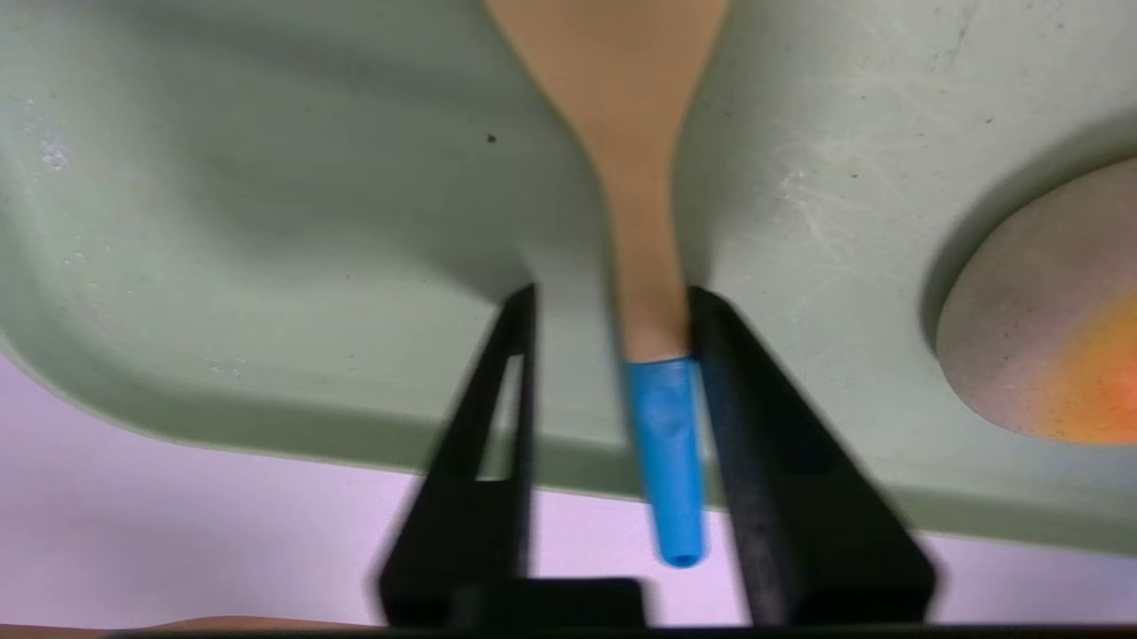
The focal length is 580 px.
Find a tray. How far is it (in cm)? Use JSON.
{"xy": [298, 180], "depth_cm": 10.6}
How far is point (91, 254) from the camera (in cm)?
11.6
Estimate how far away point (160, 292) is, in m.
0.12
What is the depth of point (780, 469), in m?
0.08
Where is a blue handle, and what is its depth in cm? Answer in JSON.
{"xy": [661, 380], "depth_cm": 12.4}
